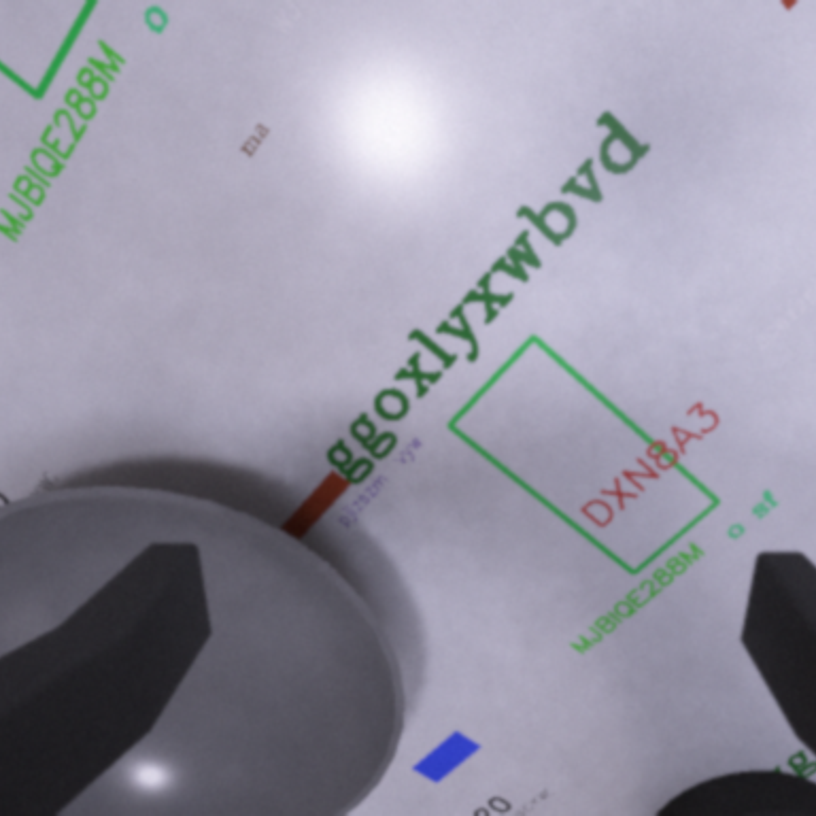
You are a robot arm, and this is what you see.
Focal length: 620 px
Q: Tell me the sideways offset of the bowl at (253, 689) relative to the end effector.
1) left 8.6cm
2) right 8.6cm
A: 1
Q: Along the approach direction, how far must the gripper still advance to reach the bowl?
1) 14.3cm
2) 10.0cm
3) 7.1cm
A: 2
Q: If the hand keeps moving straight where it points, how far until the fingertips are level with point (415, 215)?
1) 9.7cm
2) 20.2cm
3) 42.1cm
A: 1
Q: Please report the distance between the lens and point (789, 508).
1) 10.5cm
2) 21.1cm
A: 2
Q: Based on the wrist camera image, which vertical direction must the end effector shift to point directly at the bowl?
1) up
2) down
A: 2
